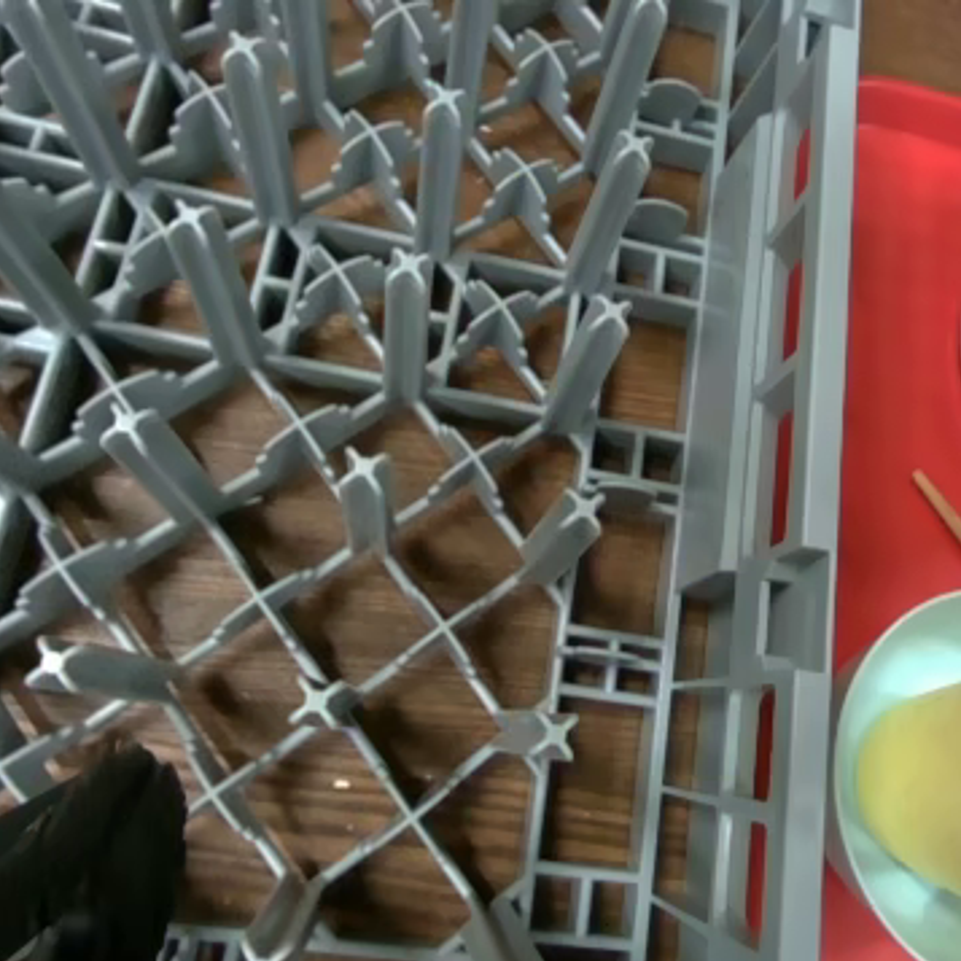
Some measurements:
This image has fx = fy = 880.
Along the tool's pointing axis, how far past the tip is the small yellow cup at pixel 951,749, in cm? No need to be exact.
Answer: Around 11 cm.
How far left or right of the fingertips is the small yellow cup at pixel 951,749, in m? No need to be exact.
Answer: Right 0.09 m.
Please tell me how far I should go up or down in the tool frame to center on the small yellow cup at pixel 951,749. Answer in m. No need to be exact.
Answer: Down 0.09 m.
